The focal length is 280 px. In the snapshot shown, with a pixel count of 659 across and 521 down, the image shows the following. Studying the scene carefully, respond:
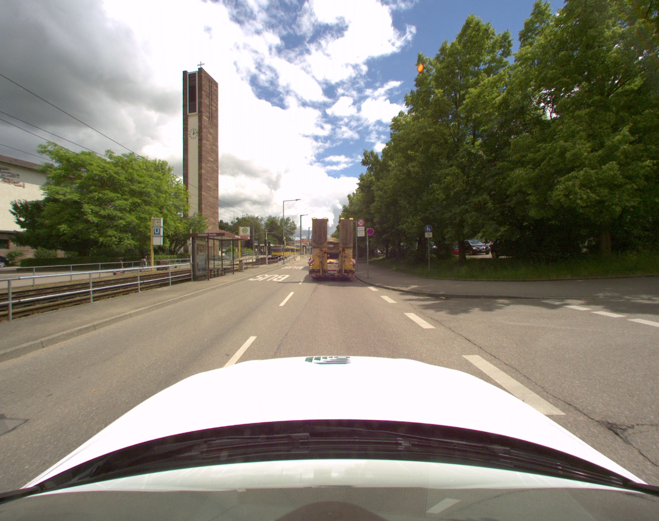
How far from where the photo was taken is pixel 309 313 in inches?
281

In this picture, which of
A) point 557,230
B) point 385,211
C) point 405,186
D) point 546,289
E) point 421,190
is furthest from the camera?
point 385,211

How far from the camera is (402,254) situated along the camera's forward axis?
32.8 meters

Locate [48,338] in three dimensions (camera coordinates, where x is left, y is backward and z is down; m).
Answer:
(4.76, -4.64, 1.30)

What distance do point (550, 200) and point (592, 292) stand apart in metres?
4.46

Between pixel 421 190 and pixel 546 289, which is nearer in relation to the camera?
pixel 546 289

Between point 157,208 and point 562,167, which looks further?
point 157,208

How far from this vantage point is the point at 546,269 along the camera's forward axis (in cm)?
1168

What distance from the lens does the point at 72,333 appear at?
4982 millimetres

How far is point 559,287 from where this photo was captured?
9132 millimetres

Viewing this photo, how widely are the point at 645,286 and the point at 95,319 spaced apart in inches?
557

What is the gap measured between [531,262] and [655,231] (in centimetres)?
489

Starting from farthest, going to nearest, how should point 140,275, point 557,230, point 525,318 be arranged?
point 140,275 → point 557,230 → point 525,318

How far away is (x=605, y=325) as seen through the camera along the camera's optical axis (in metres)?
5.29

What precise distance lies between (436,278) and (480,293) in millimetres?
5561

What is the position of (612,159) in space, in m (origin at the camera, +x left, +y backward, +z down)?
(-8.78, -8.74, -3.11)

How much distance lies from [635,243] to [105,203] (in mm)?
36066

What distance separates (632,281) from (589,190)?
3.25 meters

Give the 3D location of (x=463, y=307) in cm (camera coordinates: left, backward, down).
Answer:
(-363, -767, 126)

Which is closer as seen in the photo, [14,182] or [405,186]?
[405,186]

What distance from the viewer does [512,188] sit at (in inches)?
483

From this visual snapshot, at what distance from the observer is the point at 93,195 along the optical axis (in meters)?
21.2

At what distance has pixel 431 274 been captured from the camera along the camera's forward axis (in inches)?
633
